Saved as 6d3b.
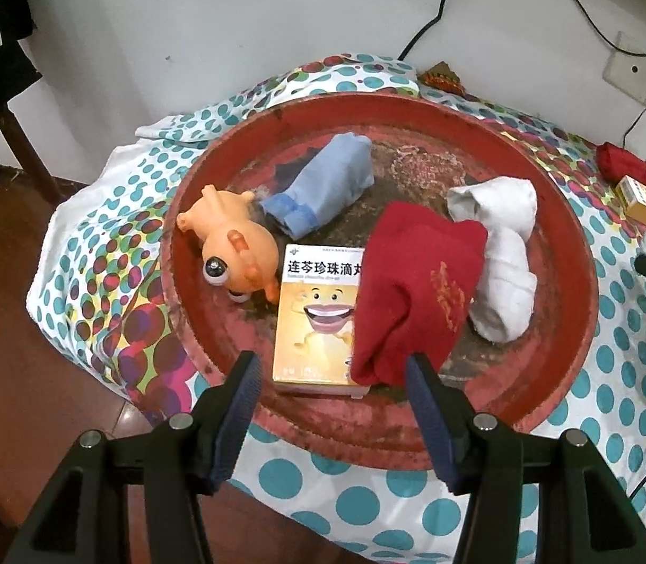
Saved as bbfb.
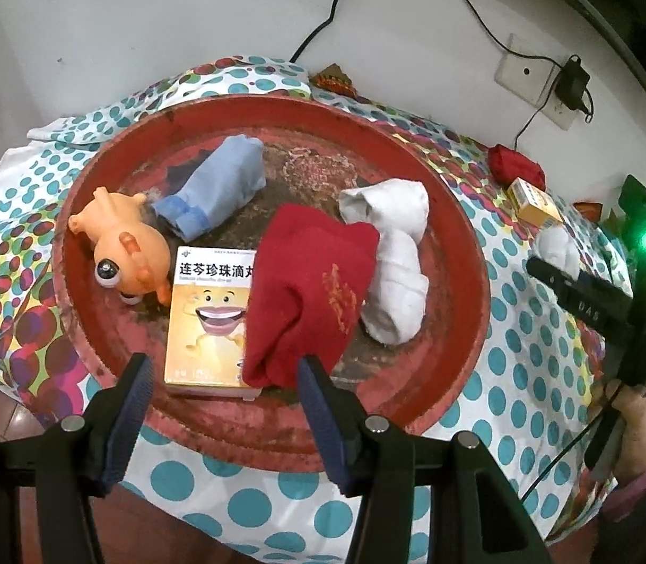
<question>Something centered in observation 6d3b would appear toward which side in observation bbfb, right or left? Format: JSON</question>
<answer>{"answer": "left"}</answer>
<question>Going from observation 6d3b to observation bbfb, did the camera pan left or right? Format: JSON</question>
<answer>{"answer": "right"}</answer>
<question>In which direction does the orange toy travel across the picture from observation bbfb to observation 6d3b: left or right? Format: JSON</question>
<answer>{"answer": "right"}</answer>
